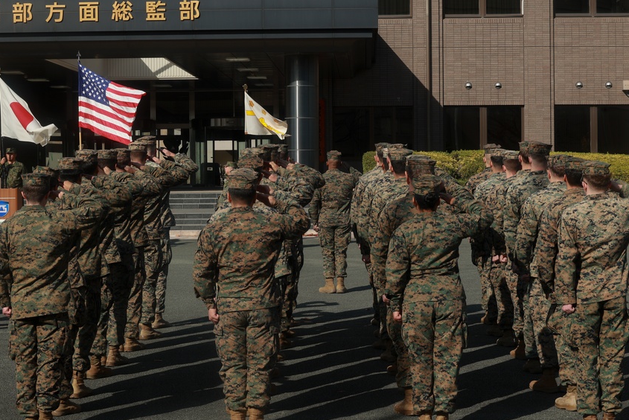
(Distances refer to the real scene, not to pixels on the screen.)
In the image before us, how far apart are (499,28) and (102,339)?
24.2 m

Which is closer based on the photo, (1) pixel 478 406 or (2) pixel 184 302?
(1) pixel 478 406

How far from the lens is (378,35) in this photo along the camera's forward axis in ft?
99.1

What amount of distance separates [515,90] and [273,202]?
23911mm

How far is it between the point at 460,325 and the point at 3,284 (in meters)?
3.56

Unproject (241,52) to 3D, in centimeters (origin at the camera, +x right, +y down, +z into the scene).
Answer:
(-213, -461, 2550)

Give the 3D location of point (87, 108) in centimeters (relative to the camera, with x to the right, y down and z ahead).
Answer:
(-463, -207, 1785)

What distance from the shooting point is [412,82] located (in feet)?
99.2

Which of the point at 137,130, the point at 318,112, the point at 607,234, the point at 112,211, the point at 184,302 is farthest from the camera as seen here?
the point at 137,130

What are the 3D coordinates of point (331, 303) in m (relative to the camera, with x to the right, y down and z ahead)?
(0.25, 1.37, 12.79)

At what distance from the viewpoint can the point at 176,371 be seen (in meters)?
8.91

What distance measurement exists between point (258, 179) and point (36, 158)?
28991 millimetres

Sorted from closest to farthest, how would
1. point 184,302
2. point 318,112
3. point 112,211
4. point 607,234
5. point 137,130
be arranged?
point 607,234 < point 112,211 < point 184,302 < point 318,112 < point 137,130

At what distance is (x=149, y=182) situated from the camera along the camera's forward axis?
945cm

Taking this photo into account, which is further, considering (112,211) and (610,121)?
(610,121)

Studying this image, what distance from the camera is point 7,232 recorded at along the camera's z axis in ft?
22.5

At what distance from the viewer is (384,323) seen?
29.9ft

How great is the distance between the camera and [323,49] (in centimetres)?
2514

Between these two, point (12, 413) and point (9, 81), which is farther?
point (9, 81)

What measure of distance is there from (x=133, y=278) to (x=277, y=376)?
1804 millimetres

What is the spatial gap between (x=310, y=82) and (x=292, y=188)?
17.2 metres

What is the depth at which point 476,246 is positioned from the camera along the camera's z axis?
10.1 meters

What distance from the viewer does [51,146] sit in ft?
114
